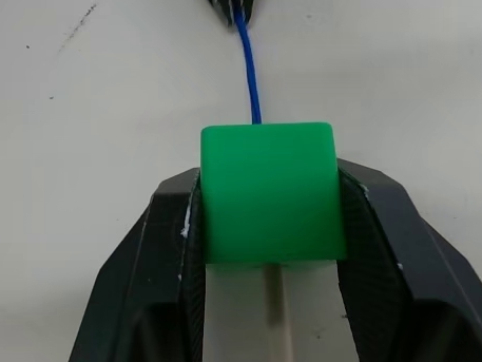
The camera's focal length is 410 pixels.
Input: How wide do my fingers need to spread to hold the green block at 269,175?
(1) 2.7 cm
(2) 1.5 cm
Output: 1
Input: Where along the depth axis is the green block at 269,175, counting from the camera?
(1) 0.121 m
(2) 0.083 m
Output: 2
